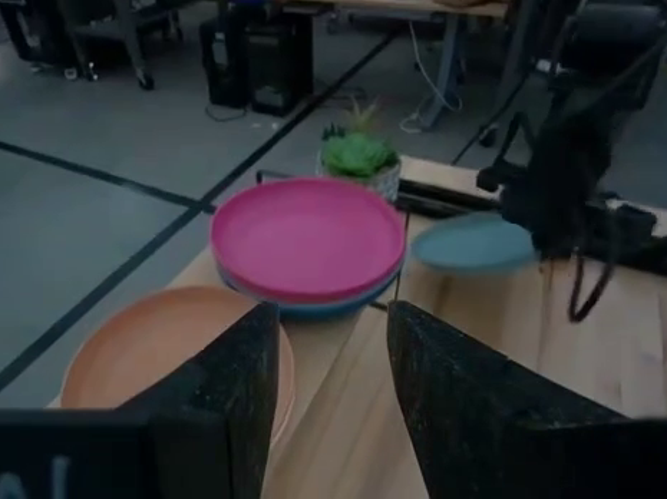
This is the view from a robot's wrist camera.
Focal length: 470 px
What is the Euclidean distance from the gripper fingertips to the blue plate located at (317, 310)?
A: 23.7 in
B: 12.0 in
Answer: B
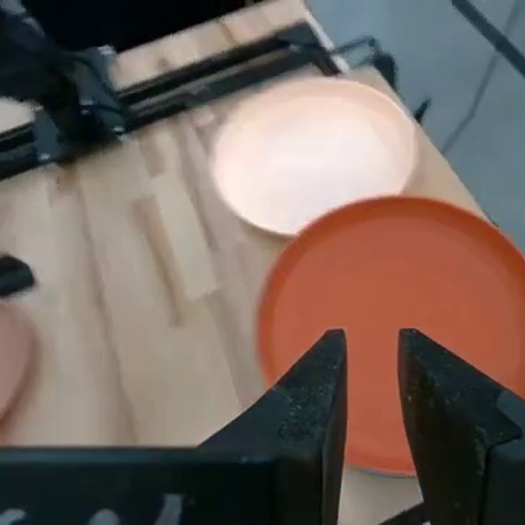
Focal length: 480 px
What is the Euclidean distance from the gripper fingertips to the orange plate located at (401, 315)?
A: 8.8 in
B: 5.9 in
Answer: A
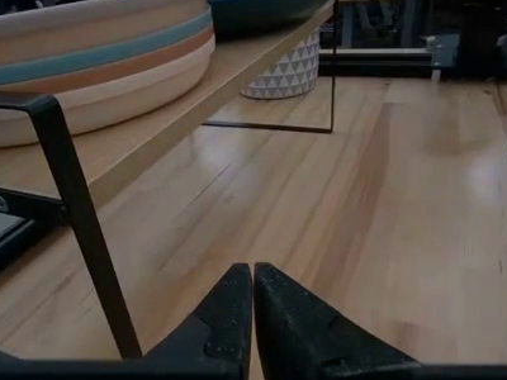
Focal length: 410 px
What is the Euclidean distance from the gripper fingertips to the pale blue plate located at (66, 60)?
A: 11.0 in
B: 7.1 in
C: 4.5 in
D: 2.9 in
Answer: C
